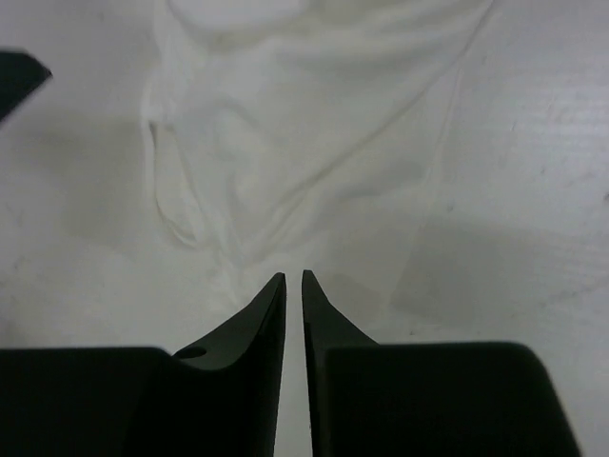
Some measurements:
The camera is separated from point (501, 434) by 2.9 centimeters.
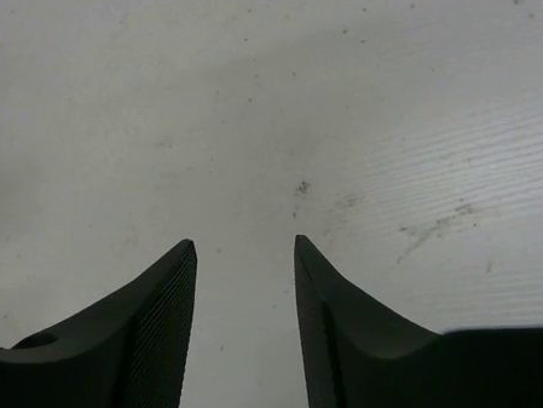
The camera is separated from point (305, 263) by 12.0 centimeters.
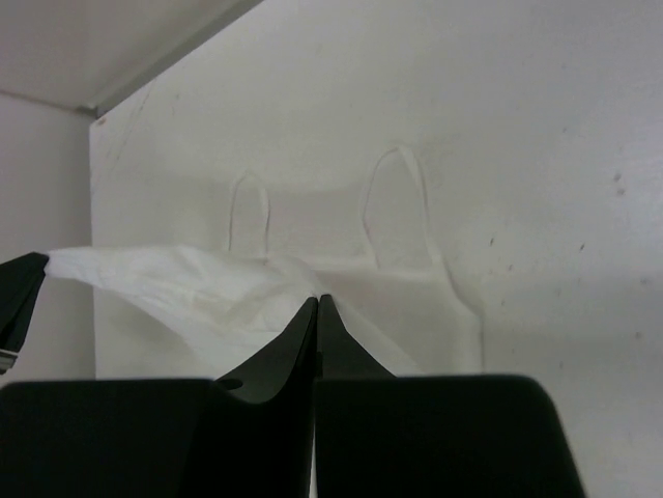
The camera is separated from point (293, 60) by 38.8 centimeters.
